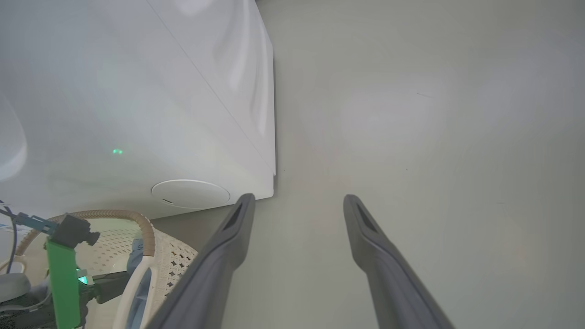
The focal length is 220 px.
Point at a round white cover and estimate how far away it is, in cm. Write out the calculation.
Pixel: (190, 194)
Opposite edges: (151, 192), (229, 196)
Apparent size = sqrt((229 - 151)^2 + (196 - 192)^2) = 78 px
Real size: about 10.9 cm
Distance = focal length * real size / apparent size = 220 * 10.9 / 78 = 30.7 cm
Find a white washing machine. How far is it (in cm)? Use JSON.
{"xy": [137, 114], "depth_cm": 19.3}
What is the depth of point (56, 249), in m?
0.225
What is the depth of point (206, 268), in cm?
6.9
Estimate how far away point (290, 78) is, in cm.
54.4
